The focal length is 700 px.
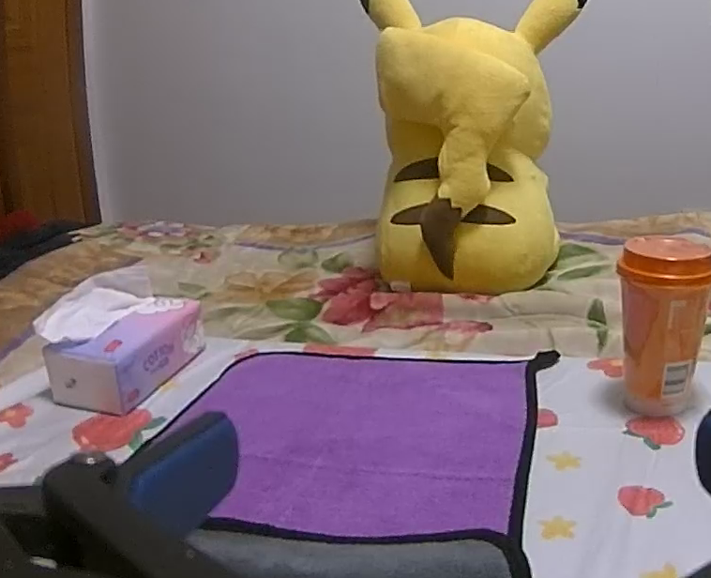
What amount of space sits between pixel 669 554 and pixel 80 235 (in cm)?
107.3

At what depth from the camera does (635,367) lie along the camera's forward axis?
0.514m

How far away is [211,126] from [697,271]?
173.5 cm

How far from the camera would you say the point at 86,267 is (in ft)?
3.291

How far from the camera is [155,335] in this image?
62.1cm

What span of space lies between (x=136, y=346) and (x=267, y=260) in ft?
1.659

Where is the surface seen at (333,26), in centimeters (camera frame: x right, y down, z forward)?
(-7.5, -71.0, 180.6)

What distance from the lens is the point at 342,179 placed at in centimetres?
193.6

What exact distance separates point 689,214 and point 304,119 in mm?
1169

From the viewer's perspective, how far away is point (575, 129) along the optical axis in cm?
171.7

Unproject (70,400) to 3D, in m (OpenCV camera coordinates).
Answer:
(-0.263, 0.102, 0.595)

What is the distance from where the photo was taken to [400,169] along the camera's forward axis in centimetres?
90.4

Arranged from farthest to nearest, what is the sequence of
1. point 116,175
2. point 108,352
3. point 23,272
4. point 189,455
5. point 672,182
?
point 116,175
point 672,182
point 23,272
point 108,352
point 189,455

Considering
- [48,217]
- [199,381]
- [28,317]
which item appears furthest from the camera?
[48,217]

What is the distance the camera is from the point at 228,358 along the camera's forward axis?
0.688 meters

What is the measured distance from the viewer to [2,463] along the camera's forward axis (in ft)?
1.647

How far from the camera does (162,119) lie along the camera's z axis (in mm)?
2031

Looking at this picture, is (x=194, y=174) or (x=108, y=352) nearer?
(x=108, y=352)

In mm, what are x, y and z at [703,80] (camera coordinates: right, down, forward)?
(887, -542, 1579)

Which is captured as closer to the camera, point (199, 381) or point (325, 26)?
point (199, 381)

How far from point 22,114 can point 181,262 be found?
1.079 metres

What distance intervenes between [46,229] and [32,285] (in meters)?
0.257

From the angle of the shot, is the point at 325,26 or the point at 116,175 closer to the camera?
the point at 325,26
